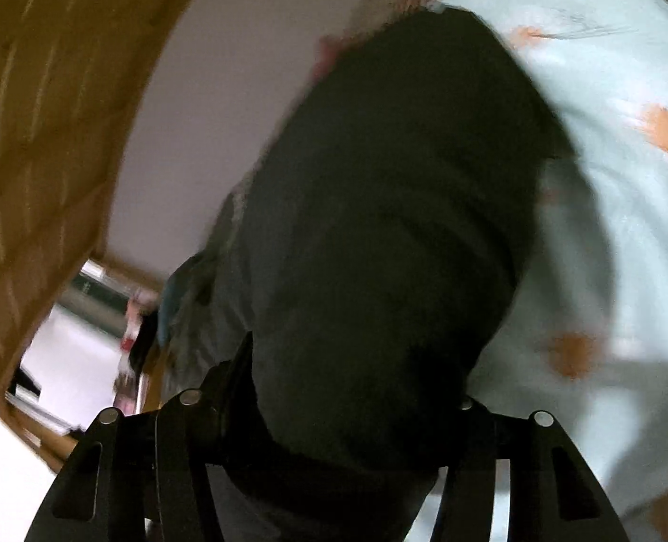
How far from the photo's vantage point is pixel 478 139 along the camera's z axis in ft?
0.348

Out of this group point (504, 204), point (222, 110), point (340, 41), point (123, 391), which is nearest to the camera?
point (504, 204)

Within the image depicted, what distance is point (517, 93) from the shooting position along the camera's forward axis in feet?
0.347

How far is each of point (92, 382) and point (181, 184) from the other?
2007 mm

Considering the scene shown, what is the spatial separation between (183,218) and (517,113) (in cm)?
154.8

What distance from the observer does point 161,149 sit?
1126 millimetres

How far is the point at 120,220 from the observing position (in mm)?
1306

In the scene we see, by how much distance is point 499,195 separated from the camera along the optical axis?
10.3 centimetres

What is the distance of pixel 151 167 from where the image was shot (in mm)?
1167

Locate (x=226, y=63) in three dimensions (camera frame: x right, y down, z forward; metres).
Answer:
(-0.459, -0.908, 0.960)

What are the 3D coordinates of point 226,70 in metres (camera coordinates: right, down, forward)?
(-0.459, -0.880, 0.981)

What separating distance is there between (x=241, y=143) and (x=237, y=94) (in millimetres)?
234

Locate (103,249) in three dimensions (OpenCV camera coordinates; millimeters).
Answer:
(-1442, -138, 1393)

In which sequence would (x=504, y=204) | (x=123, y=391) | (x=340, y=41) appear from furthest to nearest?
(x=123, y=391)
(x=340, y=41)
(x=504, y=204)

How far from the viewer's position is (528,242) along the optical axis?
105 mm

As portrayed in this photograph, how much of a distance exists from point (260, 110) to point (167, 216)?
2.412ft

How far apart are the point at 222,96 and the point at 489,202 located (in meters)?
1.330

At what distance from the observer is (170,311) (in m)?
1.209

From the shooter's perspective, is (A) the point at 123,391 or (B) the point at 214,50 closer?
(B) the point at 214,50

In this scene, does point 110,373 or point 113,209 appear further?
point 110,373

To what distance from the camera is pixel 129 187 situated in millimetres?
1201
